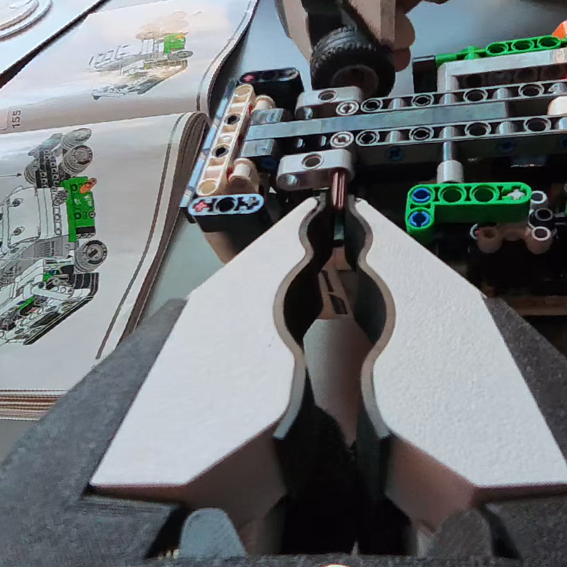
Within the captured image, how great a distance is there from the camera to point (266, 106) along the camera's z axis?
6.87 inches

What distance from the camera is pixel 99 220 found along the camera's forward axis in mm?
288

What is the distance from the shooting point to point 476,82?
0.153 metres

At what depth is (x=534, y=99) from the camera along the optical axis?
131mm

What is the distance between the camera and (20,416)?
23.9 centimetres

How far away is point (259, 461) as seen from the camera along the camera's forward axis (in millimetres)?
70

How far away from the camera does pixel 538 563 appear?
5.5 cm

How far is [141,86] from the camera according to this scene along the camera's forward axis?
0.341m

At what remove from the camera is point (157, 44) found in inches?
15.57
